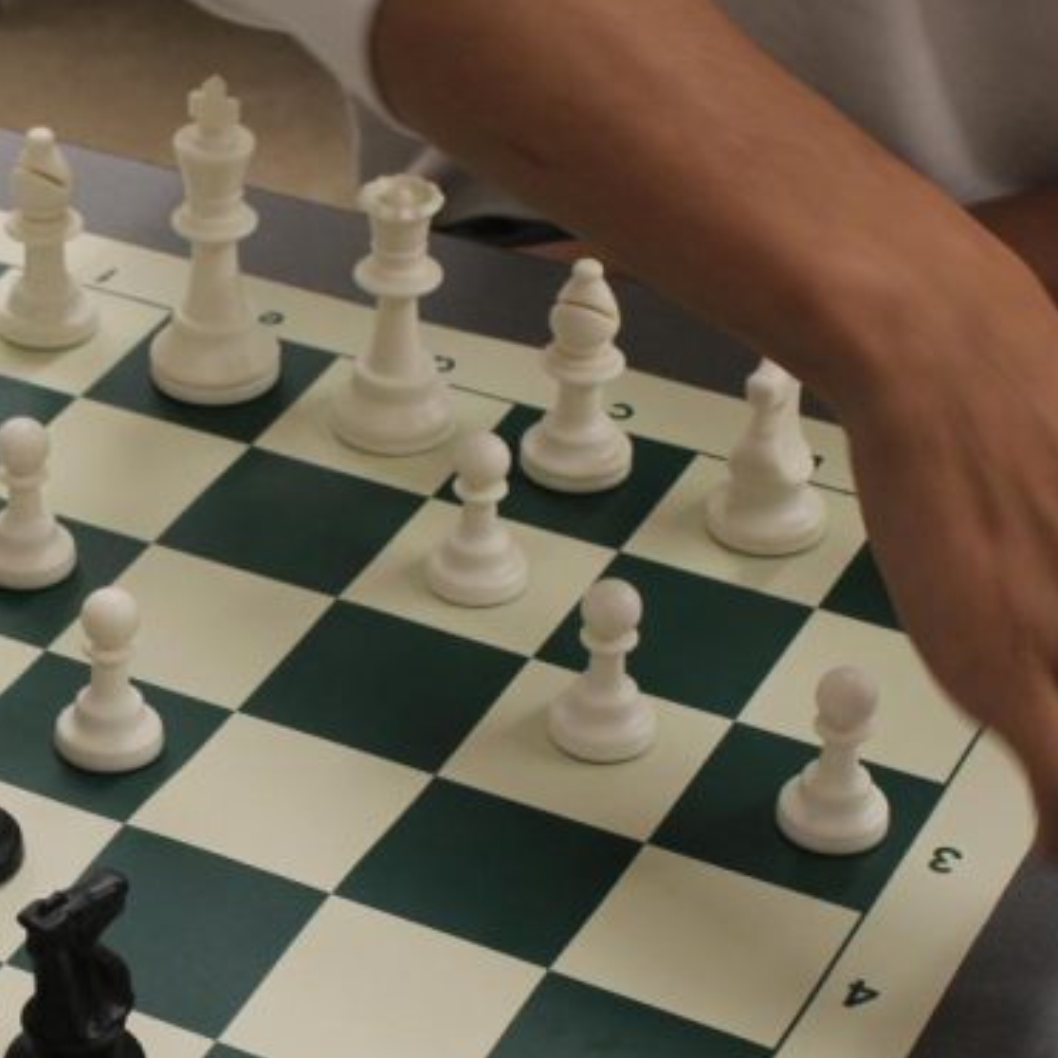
The estimate for the length of the white chess piece at column 217, row 274 is 0.3 ft.
